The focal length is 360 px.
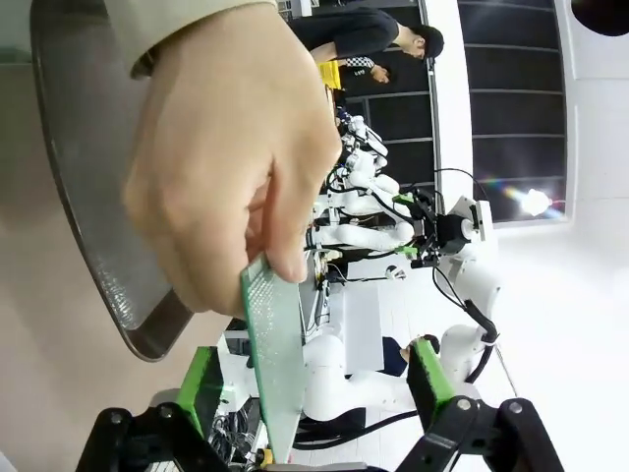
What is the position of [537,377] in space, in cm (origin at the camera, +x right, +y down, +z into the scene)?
(210.8, 130.0, 273.9)

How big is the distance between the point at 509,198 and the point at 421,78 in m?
2.461

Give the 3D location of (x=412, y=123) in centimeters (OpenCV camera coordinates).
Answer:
(155.6, -188.0, 535.9)

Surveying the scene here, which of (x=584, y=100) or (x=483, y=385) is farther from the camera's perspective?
(x=584, y=100)

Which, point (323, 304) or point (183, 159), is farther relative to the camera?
point (323, 304)

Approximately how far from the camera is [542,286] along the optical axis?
12.581 ft

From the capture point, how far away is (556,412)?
7.618ft

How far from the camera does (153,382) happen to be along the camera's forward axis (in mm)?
513

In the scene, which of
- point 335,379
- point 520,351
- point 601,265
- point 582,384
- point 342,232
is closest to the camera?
point 335,379

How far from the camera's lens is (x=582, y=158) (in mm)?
4482

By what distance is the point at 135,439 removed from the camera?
0.086 m

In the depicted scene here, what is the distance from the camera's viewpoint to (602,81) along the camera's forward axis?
3574mm

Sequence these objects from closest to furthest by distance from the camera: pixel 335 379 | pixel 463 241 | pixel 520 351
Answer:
pixel 463 241 → pixel 335 379 → pixel 520 351

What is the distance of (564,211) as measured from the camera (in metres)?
5.117

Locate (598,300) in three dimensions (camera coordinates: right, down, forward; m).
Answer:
(3.416, 0.726, 3.276)

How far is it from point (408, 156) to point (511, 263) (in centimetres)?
236.8

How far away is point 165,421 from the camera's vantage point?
0.312ft

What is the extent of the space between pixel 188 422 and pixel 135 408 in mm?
471

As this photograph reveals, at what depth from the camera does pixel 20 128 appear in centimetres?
28.4

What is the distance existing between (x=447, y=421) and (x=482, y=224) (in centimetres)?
56.6

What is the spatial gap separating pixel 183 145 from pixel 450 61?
575.9cm

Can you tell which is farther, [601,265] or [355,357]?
[601,265]
